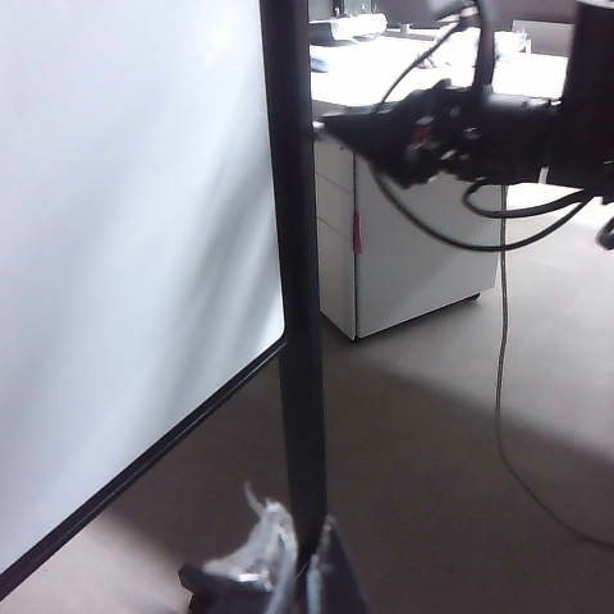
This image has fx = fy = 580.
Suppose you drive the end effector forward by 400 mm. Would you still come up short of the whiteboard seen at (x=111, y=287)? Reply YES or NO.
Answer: NO
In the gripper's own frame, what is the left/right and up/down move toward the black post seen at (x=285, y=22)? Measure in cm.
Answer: Left: 4.5 cm, up: 5.7 cm
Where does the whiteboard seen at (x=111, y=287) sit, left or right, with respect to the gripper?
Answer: Left
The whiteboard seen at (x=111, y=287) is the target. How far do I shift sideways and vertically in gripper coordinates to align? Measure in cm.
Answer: Left: 13.8 cm, down: 7.5 cm
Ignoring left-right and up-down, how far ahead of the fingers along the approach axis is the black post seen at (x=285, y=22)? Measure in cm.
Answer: 37.8 cm
